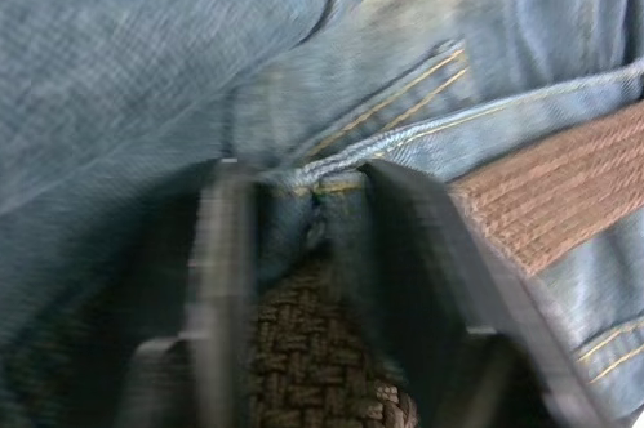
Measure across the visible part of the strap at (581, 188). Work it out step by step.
Real span: about 2.7 cm
Opposite edges: (555, 136), (602, 230)
Apparent span = sqrt((602 - 555)^2 + (230 - 136)^2) = 105 px
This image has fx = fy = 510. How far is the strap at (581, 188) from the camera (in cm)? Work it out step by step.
Distance from the camera = focal length * real span / apparent span = 510 * 2.7 / 105 = 13.1 cm
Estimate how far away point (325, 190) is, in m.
0.09
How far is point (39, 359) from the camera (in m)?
0.07
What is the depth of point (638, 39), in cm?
18.2
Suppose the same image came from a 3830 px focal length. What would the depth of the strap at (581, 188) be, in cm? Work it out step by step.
Distance from the camera = focal length * real span / apparent span = 3830 * 2.7 / 105 = 98.5 cm
